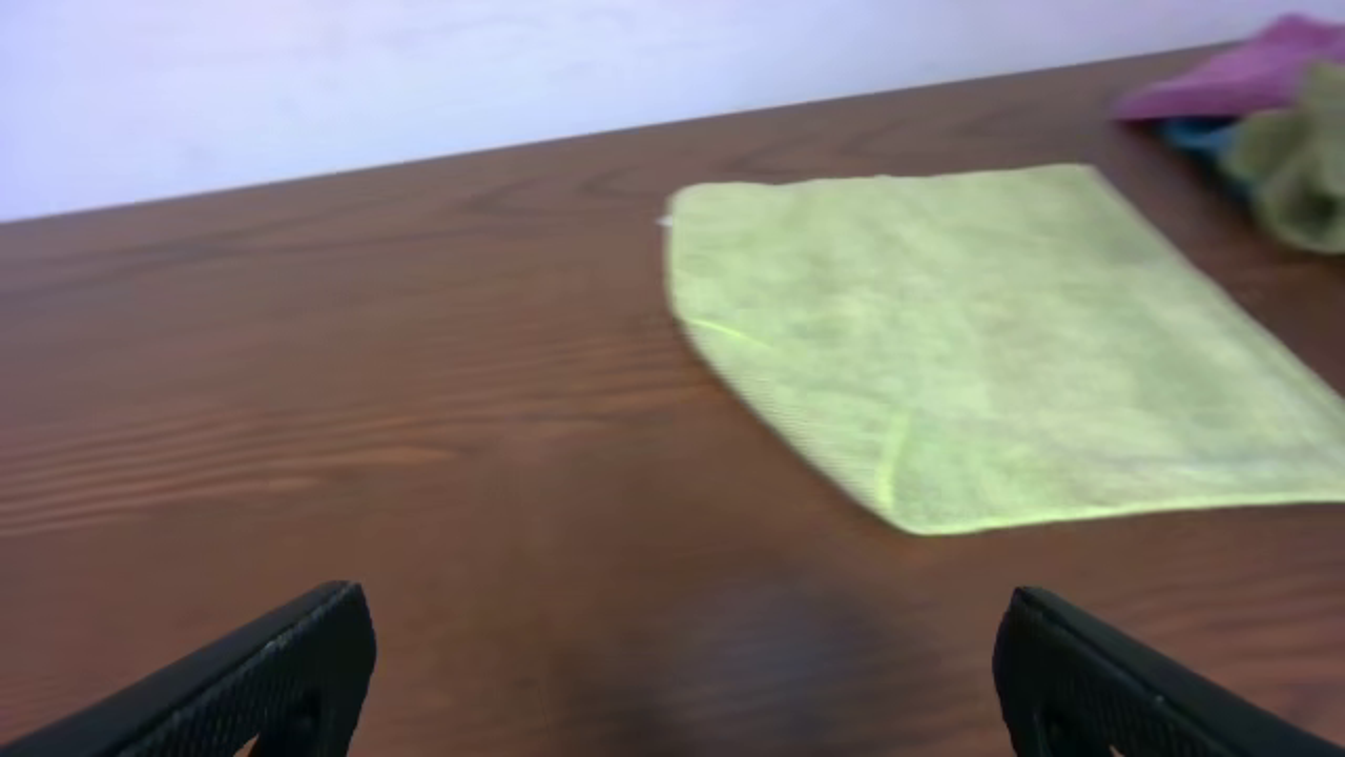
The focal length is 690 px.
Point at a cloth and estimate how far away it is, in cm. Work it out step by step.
Position in the image: (959, 324)
Endpoints: (710, 365), (1268, 335)
Size in the image = √((1268 - 710)² + (365 - 335)²) = 559 px
True size ≈ 28.7 cm
Distance from the camera = focal length · true size / size in the image = 690 · 28.7 / 559 = 35.4 cm
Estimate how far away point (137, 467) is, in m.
0.320
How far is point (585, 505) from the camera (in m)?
0.290
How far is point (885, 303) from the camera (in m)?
0.384
